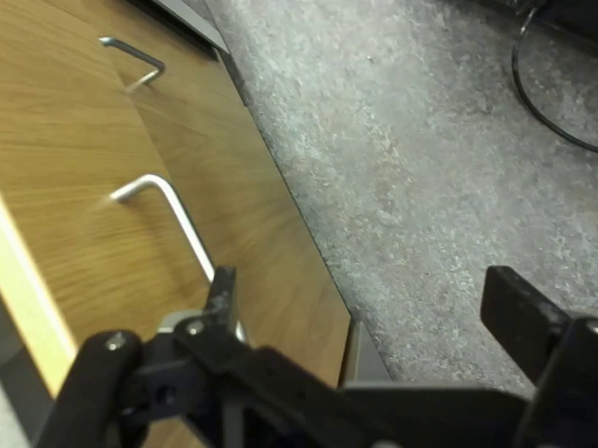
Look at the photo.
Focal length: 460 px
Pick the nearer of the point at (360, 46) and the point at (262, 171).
the point at (262, 171)
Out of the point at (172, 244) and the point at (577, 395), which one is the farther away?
the point at (172, 244)
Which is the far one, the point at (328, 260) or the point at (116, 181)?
the point at (328, 260)
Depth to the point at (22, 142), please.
0.186 m
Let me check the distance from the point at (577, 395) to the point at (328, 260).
0.866 m
